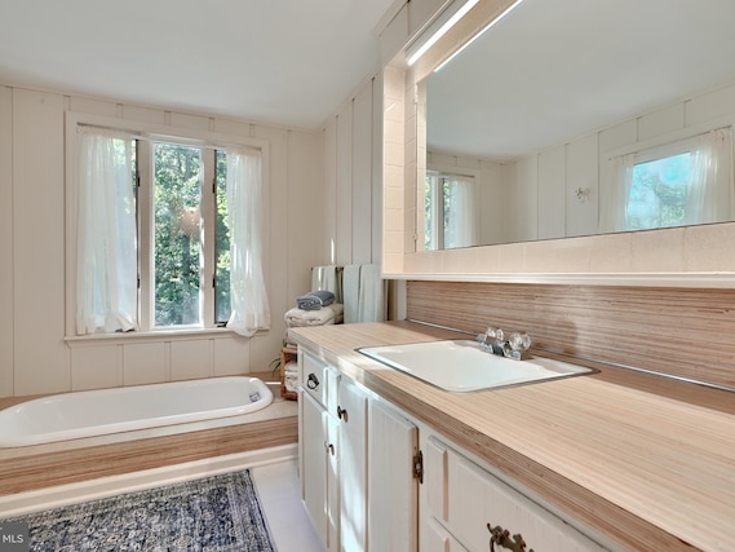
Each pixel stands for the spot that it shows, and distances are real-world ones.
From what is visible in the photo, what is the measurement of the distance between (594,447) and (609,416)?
15 cm

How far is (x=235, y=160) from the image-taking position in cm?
289

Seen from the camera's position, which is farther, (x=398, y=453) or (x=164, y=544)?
(x=164, y=544)

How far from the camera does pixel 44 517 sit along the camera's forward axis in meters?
1.59

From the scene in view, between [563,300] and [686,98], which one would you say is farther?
[563,300]

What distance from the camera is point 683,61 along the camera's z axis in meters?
0.82

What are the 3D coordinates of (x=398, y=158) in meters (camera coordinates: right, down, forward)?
(0.15, -0.58, 1.79)

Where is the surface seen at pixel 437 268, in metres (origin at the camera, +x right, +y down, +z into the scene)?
(0.30, -0.03, 1.59)

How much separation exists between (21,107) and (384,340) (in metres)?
2.93

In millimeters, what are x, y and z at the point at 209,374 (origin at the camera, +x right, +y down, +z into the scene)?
(-1280, 794, 2857)

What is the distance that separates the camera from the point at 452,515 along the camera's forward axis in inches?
26.2

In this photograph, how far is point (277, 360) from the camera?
3.09 m

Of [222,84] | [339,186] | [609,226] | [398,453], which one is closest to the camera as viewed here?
[398,453]

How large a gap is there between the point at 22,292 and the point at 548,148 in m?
3.19

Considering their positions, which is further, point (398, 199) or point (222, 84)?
point (222, 84)

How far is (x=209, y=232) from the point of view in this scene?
9.43 feet

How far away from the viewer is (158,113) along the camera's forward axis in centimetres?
268

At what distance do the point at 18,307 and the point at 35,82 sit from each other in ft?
4.92

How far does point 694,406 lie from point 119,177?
10.3 ft

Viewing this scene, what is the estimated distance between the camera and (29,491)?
1645 millimetres

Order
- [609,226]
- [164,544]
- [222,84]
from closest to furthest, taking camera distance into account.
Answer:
[609,226], [164,544], [222,84]

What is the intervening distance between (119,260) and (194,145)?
1.06 m

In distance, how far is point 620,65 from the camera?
920mm
